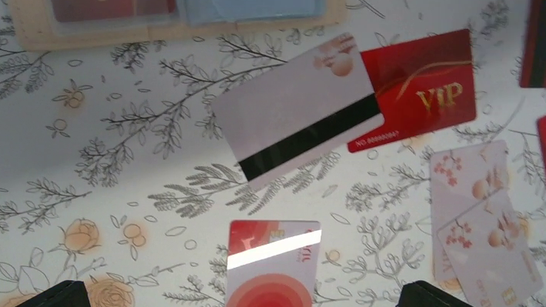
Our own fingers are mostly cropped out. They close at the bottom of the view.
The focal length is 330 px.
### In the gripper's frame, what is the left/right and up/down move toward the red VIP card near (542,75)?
183 mm right / 43 mm up

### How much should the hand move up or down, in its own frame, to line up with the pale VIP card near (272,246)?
46 mm down

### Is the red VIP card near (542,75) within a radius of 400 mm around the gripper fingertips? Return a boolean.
True

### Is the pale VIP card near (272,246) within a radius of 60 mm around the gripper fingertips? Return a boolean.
False

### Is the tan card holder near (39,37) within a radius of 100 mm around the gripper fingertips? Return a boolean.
False

